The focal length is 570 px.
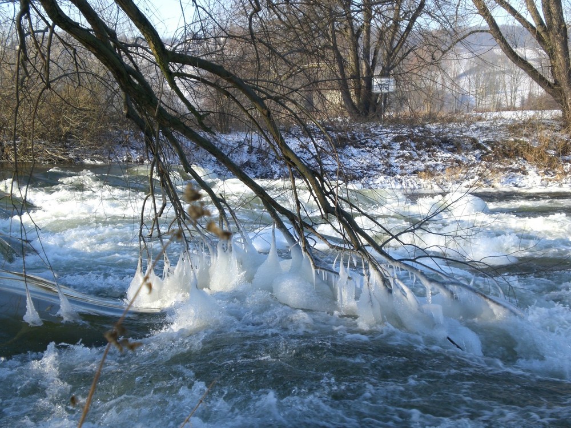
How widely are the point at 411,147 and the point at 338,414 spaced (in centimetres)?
1154

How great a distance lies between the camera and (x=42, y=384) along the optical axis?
354cm

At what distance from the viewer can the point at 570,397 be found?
138 inches

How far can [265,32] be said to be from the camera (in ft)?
14.6

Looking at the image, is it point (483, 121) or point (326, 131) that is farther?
point (483, 121)

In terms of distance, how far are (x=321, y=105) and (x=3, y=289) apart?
298 centimetres

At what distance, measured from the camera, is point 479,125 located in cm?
1756

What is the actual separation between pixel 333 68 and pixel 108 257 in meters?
4.27

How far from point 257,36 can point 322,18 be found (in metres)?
0.58

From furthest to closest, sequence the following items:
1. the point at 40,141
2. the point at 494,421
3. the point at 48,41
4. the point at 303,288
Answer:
the point at 40,141
the point at 303,288
the point at 48,41
the point at 494,421

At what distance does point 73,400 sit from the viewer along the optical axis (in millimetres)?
1336

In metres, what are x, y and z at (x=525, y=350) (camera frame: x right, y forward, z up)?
(1.85, 4.41, -1.05)

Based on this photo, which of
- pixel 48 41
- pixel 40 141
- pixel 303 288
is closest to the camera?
pixel 48 41

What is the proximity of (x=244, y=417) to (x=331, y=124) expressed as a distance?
2486 mm

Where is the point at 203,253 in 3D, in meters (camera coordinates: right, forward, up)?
(-0.74, 5.16, -0.36)

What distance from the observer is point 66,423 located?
3109mm

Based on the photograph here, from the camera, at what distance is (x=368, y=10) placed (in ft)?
14.3

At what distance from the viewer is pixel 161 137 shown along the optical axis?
17.0ft

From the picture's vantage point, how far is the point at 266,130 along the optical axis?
4938mm

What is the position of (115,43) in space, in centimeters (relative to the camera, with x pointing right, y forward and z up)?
(-111, 375, 112)

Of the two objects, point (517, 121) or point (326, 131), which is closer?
point (326, 131)

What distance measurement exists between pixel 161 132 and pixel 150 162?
0.34 m

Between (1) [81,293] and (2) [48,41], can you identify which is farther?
(1) [81,293]
